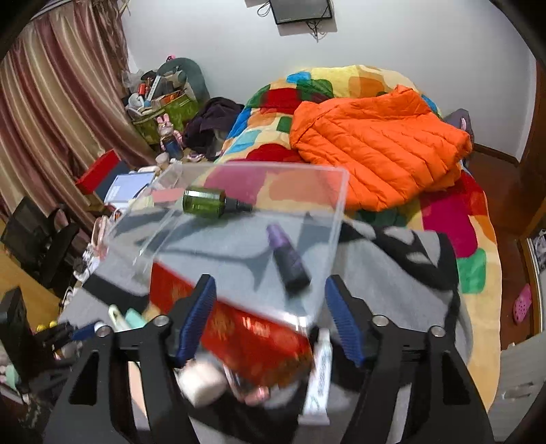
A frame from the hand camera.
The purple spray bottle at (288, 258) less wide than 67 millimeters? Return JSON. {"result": true}
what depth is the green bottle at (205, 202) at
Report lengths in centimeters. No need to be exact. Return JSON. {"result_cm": 28}
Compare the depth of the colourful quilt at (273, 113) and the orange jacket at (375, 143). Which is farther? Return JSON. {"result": "colourful quilt"}
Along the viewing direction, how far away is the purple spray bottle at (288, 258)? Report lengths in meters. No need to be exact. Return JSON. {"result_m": 0.22}
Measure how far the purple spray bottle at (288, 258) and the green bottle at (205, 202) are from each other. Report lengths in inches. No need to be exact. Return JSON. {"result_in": 5}
